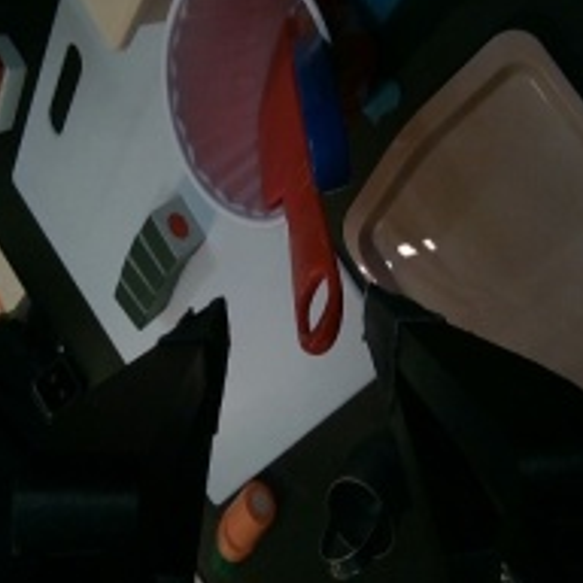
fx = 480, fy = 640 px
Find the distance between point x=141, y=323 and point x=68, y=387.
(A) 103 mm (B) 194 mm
(B) 194 mm

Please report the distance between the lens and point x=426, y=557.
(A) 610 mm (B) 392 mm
(B) 392 mm

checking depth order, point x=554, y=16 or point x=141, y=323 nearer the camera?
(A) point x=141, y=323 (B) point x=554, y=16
(B) point x=554, y=16

